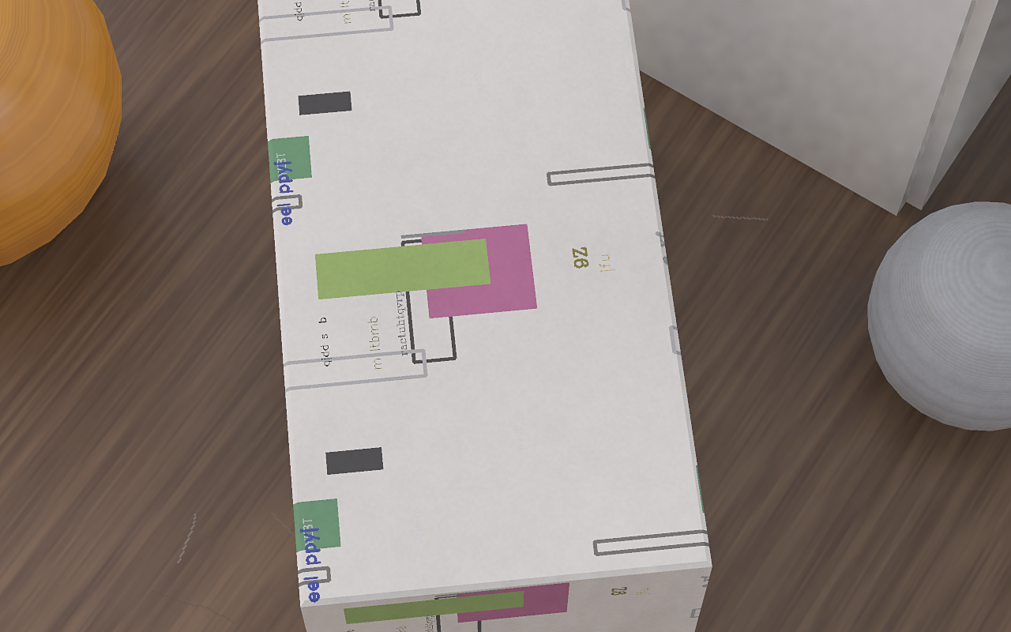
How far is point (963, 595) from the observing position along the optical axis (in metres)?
0.435

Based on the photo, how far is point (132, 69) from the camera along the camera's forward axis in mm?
481

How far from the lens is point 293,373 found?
1.235ft

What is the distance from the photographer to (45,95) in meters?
0.418

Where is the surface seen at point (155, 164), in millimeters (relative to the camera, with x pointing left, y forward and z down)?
(71, 472, -31)

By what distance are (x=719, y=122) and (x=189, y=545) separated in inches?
5.43

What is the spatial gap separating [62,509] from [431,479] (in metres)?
0.103

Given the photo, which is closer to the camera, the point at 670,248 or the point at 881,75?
the point at 881,75

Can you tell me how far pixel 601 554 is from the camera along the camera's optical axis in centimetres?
36.4

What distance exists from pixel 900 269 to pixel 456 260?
9.0 centimetres

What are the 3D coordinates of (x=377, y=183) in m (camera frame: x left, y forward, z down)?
(0.022, 0.391, -0.022)

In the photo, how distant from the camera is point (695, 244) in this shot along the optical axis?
18.30 inches

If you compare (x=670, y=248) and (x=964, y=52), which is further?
(x=670, y=248)

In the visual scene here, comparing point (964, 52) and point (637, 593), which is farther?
point (964, 52)

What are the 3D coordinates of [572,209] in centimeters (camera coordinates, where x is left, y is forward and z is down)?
(-1.1, 38.9, -1.8)

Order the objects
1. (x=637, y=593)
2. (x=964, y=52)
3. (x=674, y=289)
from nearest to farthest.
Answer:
1. (x=637, y=593)
2. (x=964, y=52)
3. (x=674, y=289)

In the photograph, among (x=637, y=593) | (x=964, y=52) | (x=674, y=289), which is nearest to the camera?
(x=637, y=593)

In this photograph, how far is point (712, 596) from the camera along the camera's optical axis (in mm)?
435

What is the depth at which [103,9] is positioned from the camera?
0.487 meters

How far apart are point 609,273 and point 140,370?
113 millimetres

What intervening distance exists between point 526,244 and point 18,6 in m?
0.106

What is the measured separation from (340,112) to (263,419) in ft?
0.256

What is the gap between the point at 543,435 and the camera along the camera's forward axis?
372mm
